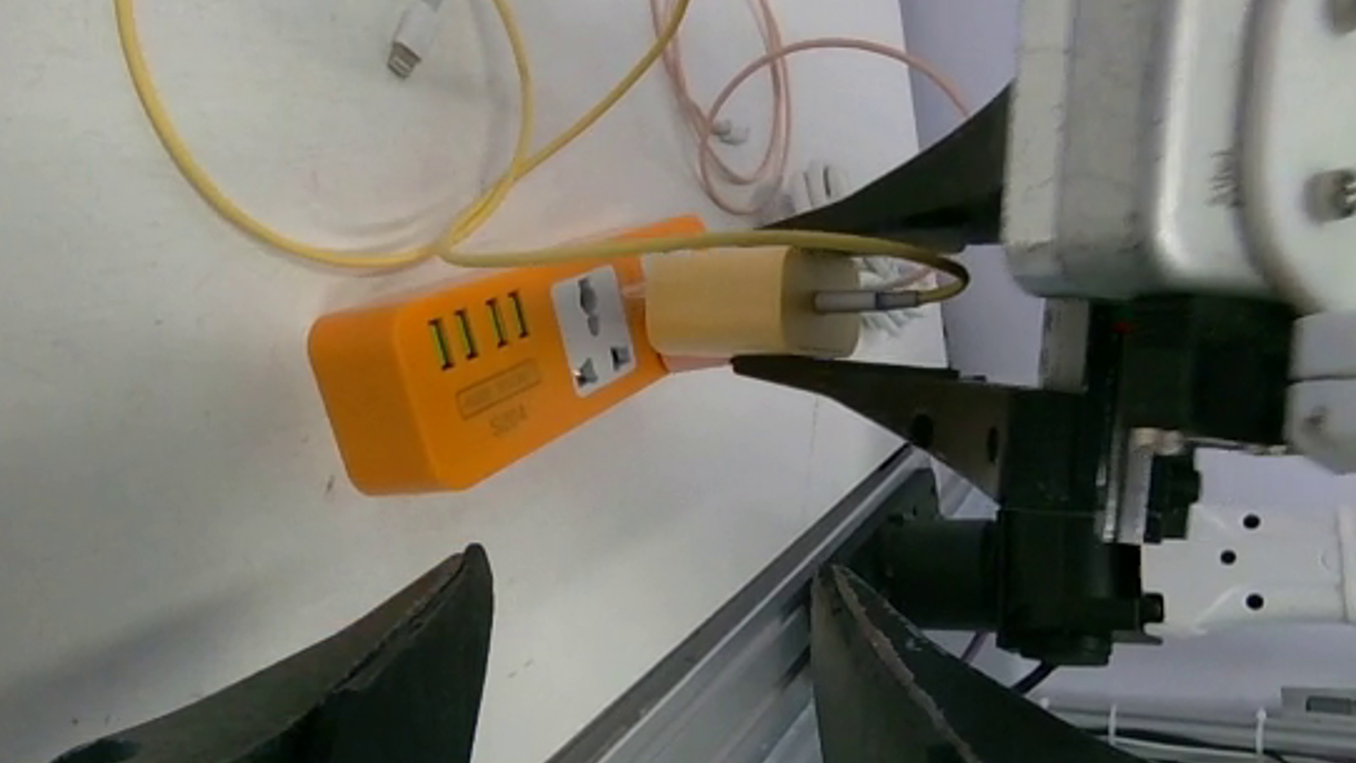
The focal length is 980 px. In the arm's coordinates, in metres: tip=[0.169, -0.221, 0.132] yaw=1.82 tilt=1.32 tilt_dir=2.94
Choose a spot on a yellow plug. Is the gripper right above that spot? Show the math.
Yellow plug: pixel (719, 301)
Where the gripper would land: (170, 591)
Error right in the picture ≈ 0.078 m
Error up in the picture ≈ 0.074 m
Picture right, in the arm's axes = (cos(yaw), sin(yaw)) = (cos(1.82), sin(1.82)) = (-0.247, 0.969)
Picture up, in the arm's axes = (-sin(yaw), cos(yaw)) = (-0.969, -0.247)
Move = error right × picture right + error up × picture up = 0.078 × (-0.247, 0.969) + 0.074 × (-0.969, -0.247) = (-0.091, 0.057) m
New position = tip + move = (0.169, -0.221) + (-0.091, 0.057) = (0.078, -0.164) m
Length of the move = √((-0.091)² + 0.057²) = 0.107 m
Lined up (within 0.02 m)? 0.107 ≥ 0.02, so no
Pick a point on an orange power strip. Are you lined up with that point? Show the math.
Orange power strip: pixel (451, 381)
Where the gripper would land: (170, 591)
Error right in the picture ≈ 0.048 m
Error up in the picture ≈ 0.054 m
Picture right, in the arm's axes = (cos(yaw), sin(yaw)) = (cos(1.82), sin(1.82)) = (-0.247, 0.969)
Picture up, in the arm's axes = (-sin(yaw), cos(yaw)) = (-0.969, -0.247)
Move = error right × picture right + error up × picture up = 0.048 × (-0.247, 0.969) + 0.054 × (-0.969, -0.247) = (-0.064, 0.033) m
New position = tip + move = (0.169, -0.221) + (-0.064, 0.033) = (0.105, -0.188) m
Length of the move = √((-0.064)² + 0.033²) = 0.072 m
Lined up (within 0.02 m)? 0.072 ≥ 0.02, so no
